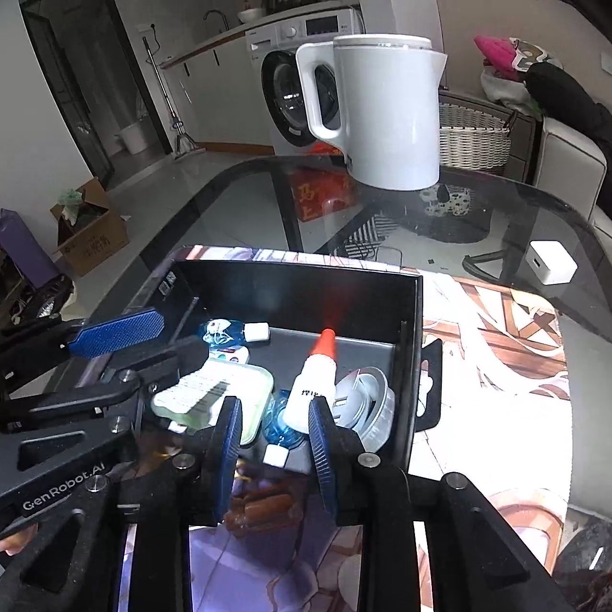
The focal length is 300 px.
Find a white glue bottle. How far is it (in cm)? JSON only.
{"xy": [315, 380], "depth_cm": 17.0}
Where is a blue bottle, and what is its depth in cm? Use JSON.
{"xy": [219, 332], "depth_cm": 22.5}
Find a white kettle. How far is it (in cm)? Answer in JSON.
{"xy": [390, 104], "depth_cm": 25.4}
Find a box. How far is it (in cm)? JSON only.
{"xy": [102, 237], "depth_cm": 119.9}
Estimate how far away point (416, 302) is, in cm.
14.0
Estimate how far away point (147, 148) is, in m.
2.55
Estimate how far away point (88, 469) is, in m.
0.07
